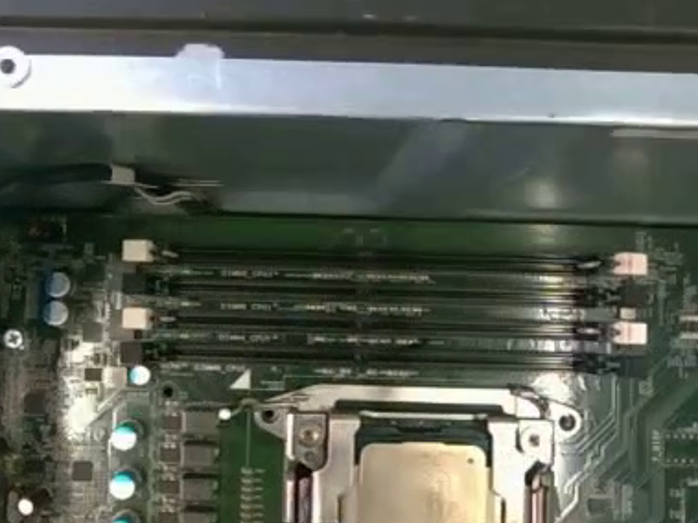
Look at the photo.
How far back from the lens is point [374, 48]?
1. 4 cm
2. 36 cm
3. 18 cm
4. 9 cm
4
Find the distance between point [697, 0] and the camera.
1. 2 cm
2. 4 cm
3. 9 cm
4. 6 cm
3
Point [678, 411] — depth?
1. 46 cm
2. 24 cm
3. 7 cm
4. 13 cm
2
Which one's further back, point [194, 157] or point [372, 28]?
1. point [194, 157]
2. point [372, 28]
1
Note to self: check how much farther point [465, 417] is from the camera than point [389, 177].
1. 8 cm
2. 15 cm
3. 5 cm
3
